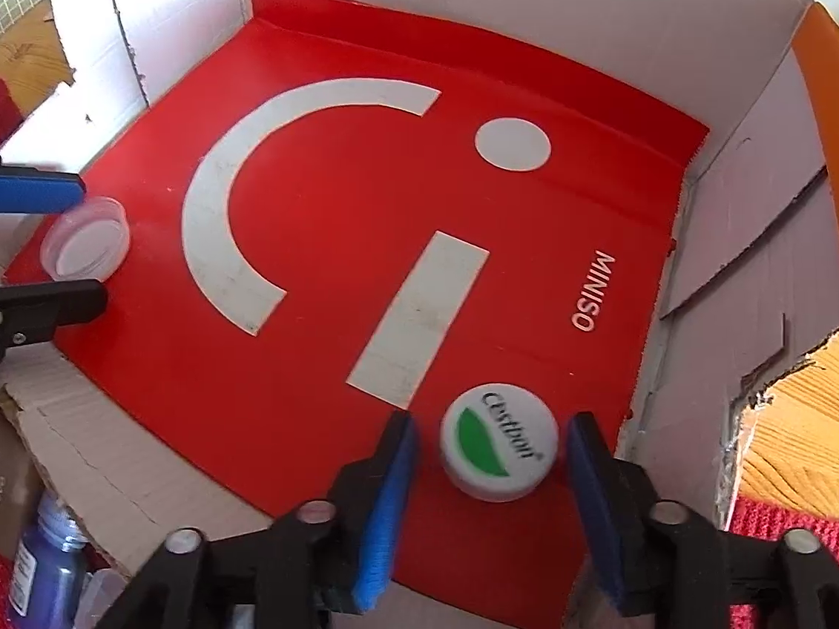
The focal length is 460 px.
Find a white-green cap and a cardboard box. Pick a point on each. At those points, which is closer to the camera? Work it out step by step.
White-green cap: at (498, 439), depth ≈ 11.4 cm
Cardboard box: at (808, 202), depth ≈ 9.4 cm
Compare the depths: 9.4 < 11.4
Closer to the camera: cardboard box
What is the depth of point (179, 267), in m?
0.139
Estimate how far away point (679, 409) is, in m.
0.124
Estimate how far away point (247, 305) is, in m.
0.138
